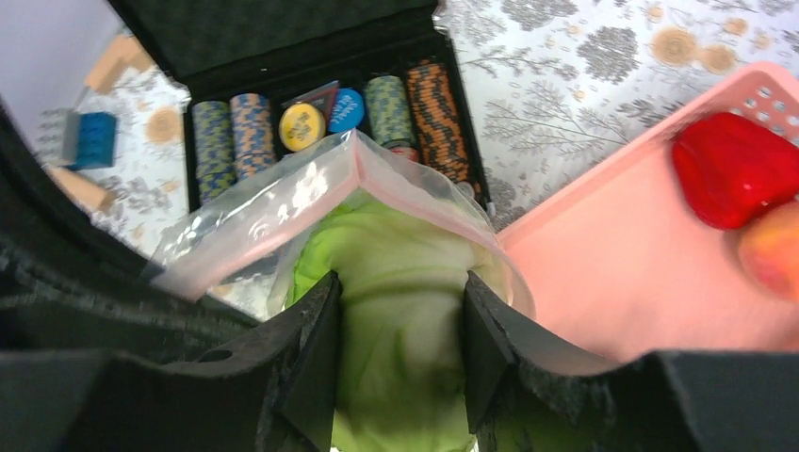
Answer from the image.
Seen through the front of a slide of this image, which side holds the basket at [642, 287], right or left?
right
To set a sponge in the opposite half of the image from the part of the basket at [642, 287], should the robot put it in the left or right half?
left
